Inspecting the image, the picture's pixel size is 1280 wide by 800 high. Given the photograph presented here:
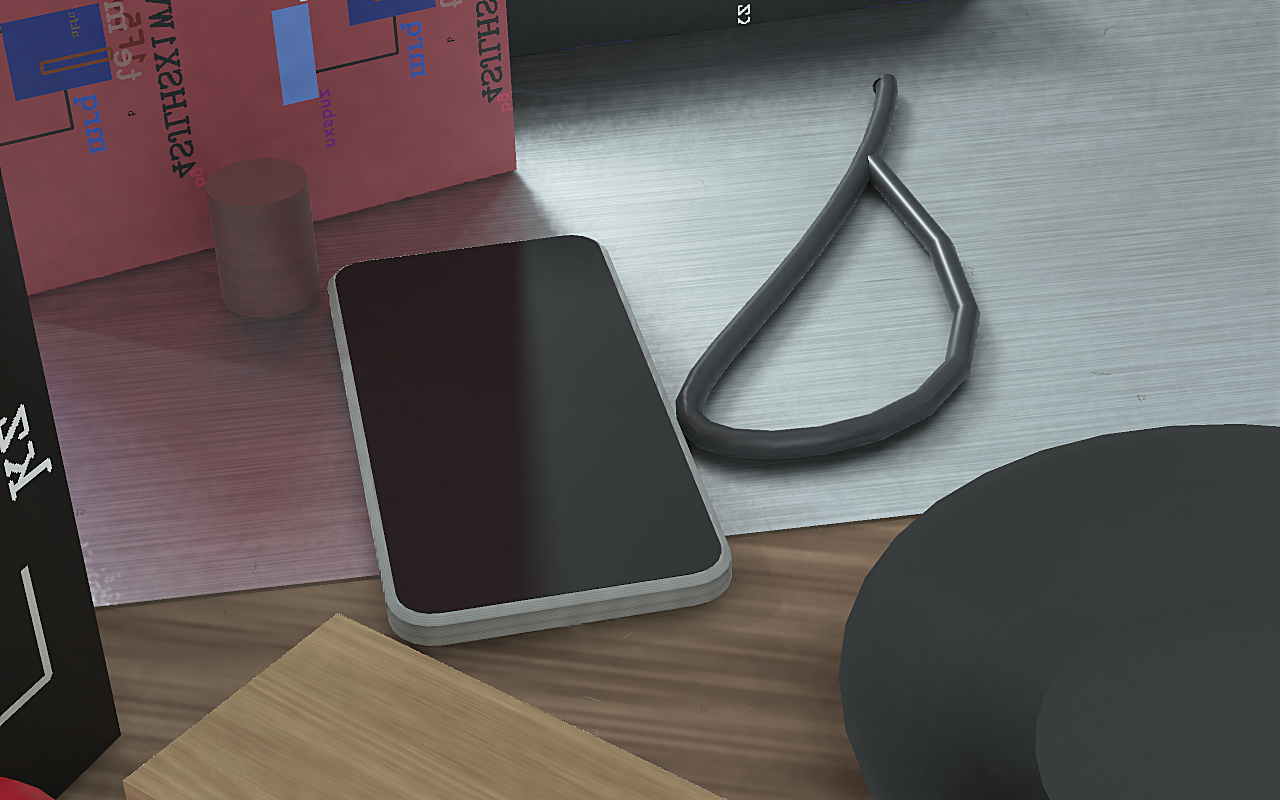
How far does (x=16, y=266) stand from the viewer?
355 millimetres

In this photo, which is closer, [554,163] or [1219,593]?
[1219,593]

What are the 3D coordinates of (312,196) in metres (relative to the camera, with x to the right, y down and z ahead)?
(-0.086, -0.054, 0.574)

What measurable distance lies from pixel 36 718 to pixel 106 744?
0.079ft

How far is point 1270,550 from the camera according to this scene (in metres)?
0.44

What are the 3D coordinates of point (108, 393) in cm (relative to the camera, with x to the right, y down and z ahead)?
(-12.5, -0.2, 51.3)

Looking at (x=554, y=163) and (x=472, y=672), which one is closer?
(x=472, y=672)

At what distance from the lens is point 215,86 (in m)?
0.55

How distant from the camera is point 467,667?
42.9 centimetres

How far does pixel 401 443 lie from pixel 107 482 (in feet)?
0.22

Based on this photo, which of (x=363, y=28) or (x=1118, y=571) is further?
(x=363, y=28)

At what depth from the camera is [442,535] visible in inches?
17.71

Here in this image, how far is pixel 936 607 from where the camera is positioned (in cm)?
41.6

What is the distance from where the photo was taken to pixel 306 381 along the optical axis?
51.5 centimetres

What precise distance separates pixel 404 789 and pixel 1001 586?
137 millimetres

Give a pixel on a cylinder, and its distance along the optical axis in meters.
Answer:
[264, 237], 0.527 meters

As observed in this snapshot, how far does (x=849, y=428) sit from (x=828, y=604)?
0.176 feet

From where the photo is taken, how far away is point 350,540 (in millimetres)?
463
